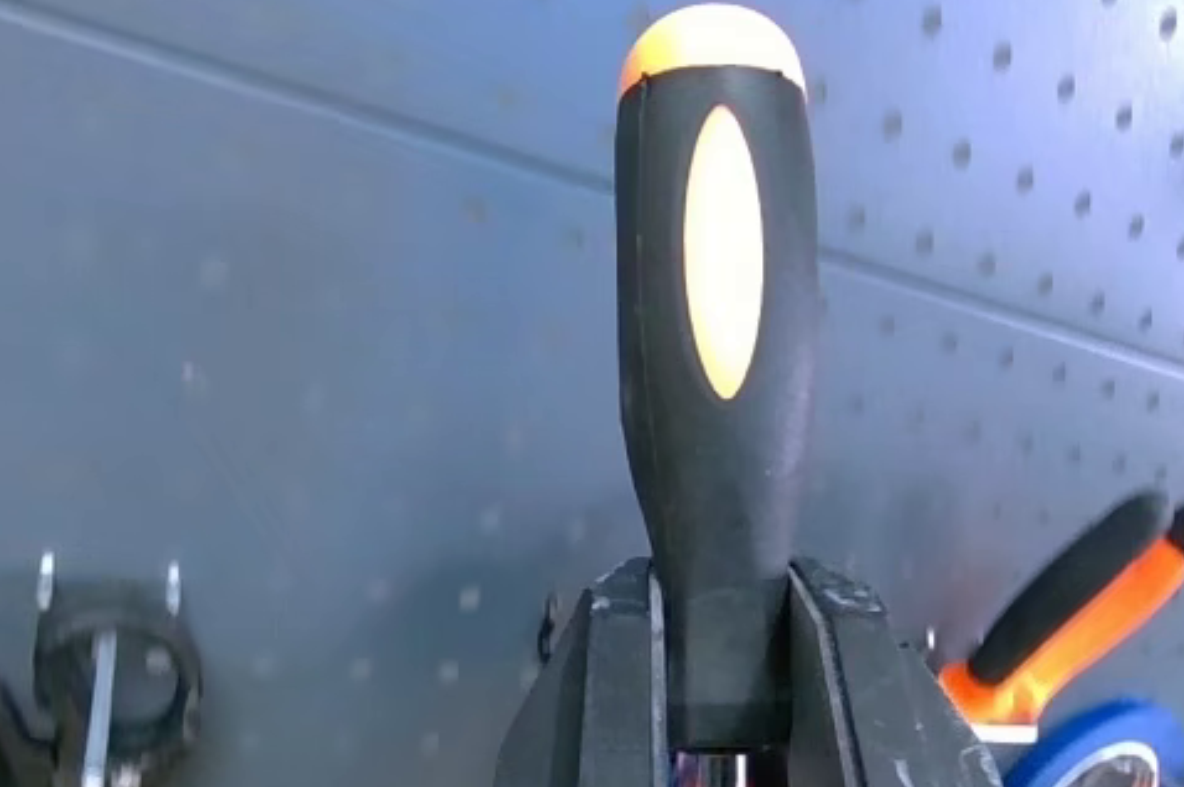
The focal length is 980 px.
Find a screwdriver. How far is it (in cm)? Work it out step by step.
Position in the image: (714, 340)
Endpoints: (632, 475), (803, 471)
Apparent size = √((803 − 632)² + (475 − 471)²) = 171 px
Actual size ≈ 2.1 cm
Distance from the camera = focal length × actual size / apparent size = 980 × 2.1 / 171 = 12.0 cm
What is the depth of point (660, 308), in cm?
11.6
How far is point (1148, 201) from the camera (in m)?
0.292
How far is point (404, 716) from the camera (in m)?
0.275
